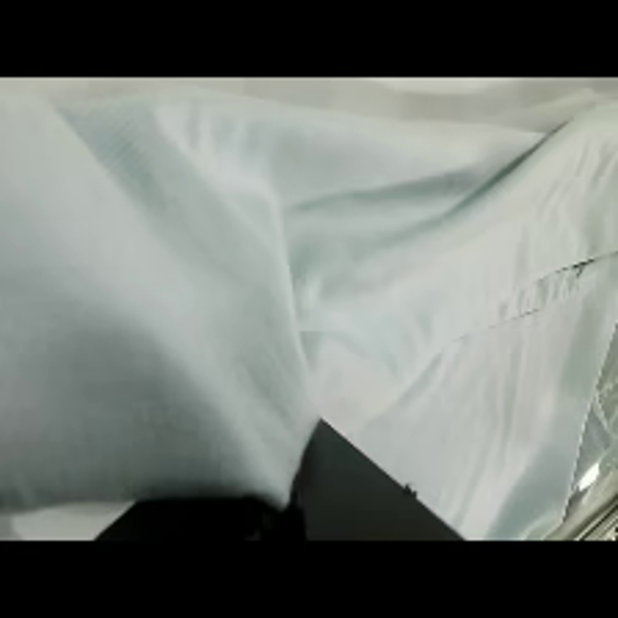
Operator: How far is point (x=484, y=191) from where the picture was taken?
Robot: 315 mm from the camera.
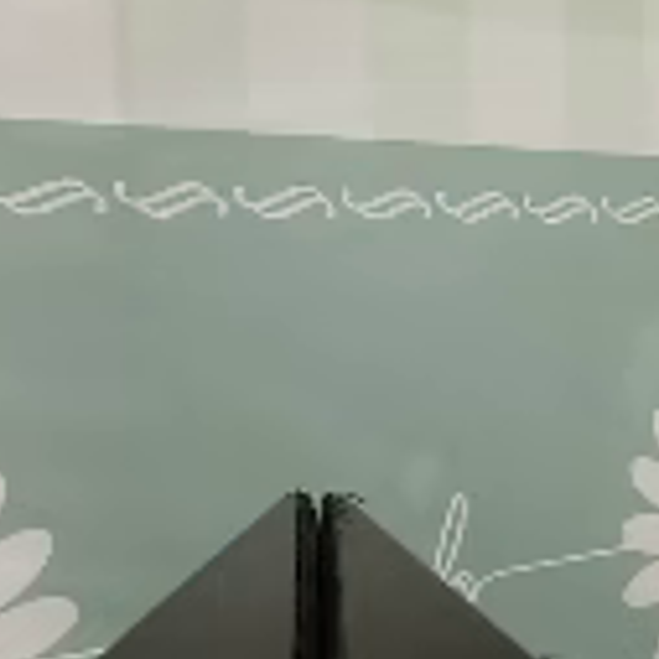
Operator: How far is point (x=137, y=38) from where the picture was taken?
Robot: 320 mm from the camera.
